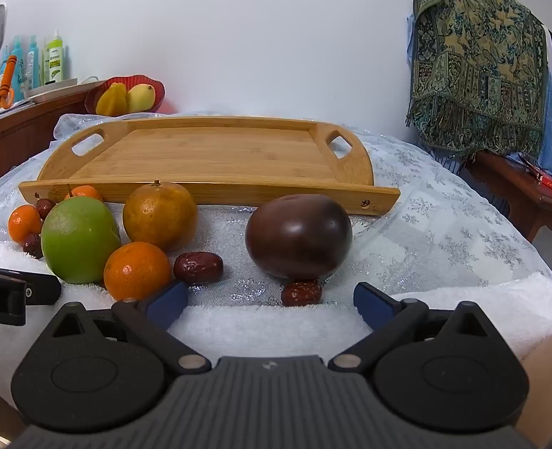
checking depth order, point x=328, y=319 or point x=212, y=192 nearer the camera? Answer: Point x=328, y=319
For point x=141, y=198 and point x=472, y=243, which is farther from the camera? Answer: Point x=472, y=243
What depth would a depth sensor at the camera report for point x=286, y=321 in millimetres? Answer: 127 millimetres
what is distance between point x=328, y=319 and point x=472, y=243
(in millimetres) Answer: 191 millimetres
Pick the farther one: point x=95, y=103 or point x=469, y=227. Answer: Point x=95, y=103
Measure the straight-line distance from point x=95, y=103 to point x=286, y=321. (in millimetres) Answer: 702 millimetres
